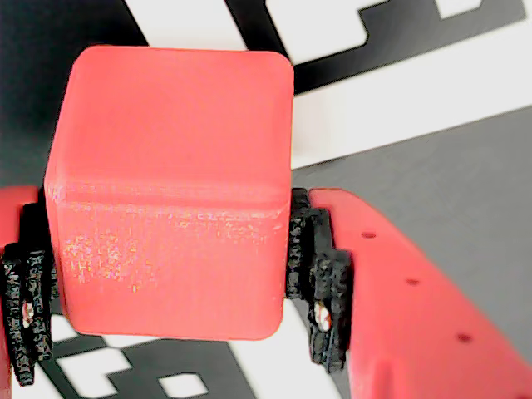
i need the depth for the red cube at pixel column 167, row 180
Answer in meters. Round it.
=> 0.11 m
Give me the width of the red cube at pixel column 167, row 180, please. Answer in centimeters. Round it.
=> 5 cm
